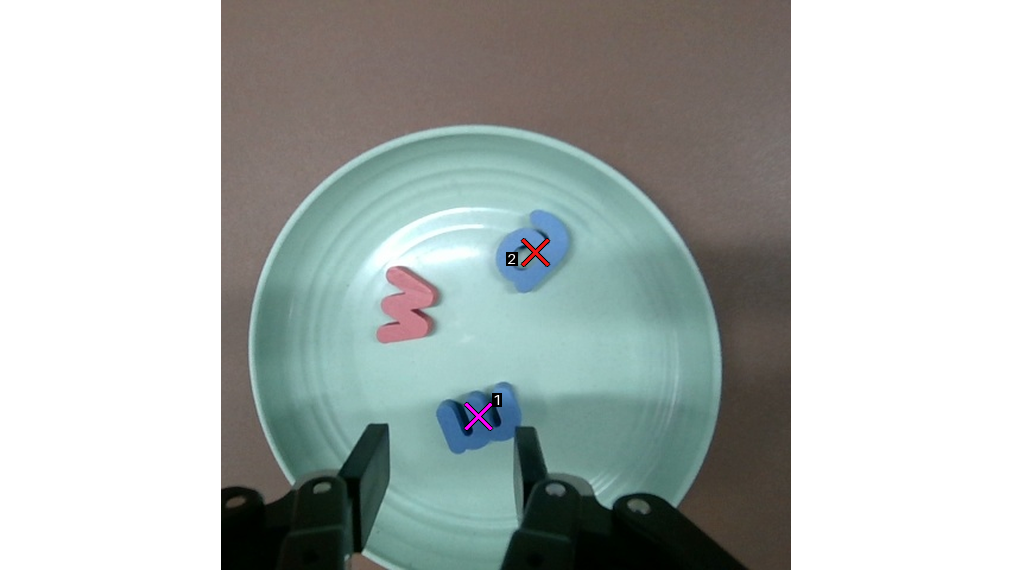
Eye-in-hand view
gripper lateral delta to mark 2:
3.5 cm right
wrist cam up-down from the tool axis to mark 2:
7.5 cm up
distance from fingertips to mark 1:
4.8 cm
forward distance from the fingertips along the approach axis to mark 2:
4.3 cm
